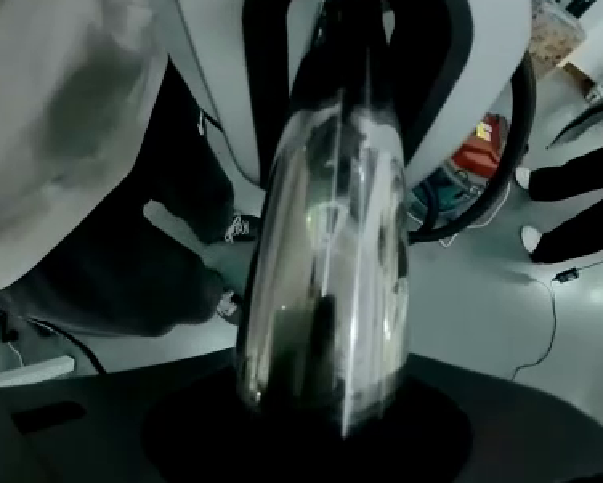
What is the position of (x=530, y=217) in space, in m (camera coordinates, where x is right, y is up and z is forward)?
(1.252, 0.113, 1.021)

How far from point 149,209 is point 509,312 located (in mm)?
1695

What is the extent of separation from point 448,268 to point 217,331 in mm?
976

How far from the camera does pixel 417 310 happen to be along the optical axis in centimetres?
91.7

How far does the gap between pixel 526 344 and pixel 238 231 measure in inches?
58.43

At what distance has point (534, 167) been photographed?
1.089m

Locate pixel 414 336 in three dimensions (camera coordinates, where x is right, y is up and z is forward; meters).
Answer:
(0.453, -0.389, 0.900)

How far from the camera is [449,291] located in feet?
3.069

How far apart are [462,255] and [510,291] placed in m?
0.346

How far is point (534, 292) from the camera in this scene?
0.951m

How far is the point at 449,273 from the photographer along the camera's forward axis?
948 millimetres

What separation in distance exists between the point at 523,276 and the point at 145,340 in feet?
5.754

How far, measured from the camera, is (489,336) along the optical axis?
910mm

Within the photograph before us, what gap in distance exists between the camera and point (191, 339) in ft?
2.823

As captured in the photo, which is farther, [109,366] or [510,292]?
[510,292]

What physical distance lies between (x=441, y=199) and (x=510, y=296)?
0.667 m

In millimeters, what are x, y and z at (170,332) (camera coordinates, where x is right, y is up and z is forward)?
(-504, -357, 860)

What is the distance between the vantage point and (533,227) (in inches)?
40.05

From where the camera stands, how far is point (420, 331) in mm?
904
